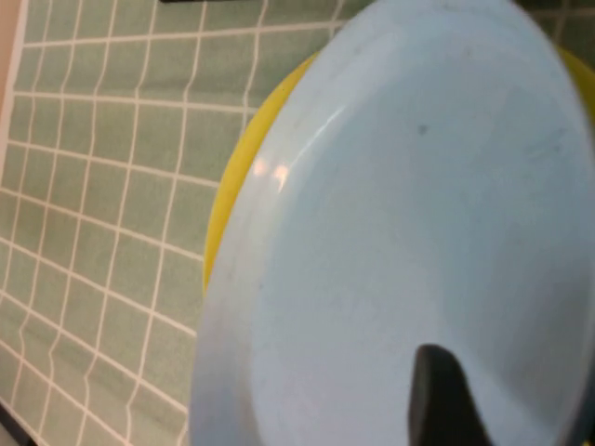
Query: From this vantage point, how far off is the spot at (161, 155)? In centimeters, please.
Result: Approximately 32.2 centimeters
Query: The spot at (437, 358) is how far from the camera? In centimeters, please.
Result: Approximately 10.6 centimeters
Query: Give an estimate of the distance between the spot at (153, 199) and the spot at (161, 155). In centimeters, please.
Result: Approximately 2.6 centimeters
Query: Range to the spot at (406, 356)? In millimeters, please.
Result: Approximately 193 millimeters
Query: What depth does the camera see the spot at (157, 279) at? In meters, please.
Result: Approximately 0.325 meters
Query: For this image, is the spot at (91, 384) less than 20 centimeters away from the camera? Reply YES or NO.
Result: NO
